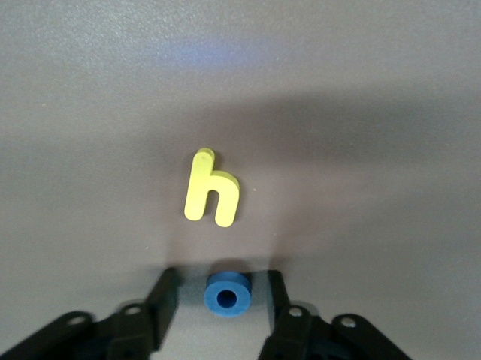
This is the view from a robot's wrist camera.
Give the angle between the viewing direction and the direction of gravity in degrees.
20 deg.
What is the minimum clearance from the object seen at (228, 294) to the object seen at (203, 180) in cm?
3.0 cm.
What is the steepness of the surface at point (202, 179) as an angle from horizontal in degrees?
1 deg.
